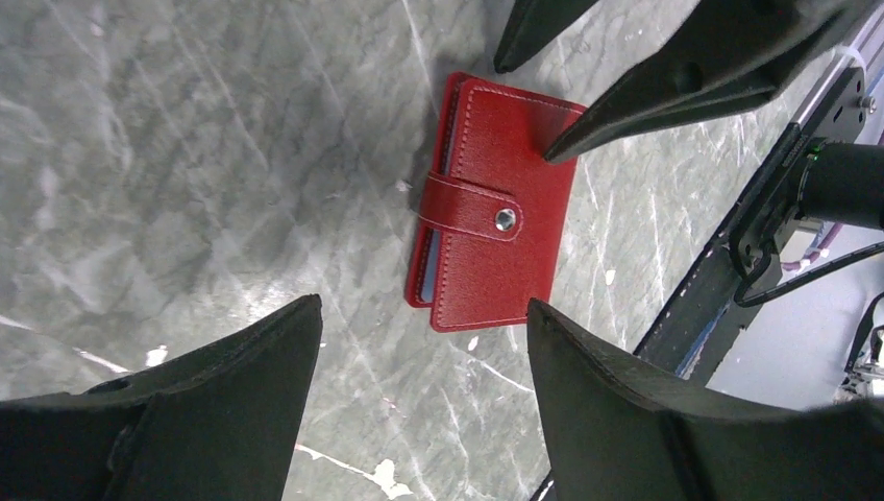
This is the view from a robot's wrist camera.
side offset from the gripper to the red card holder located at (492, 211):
right: 2.7 centimeters
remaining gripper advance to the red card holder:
5.1 centimeters
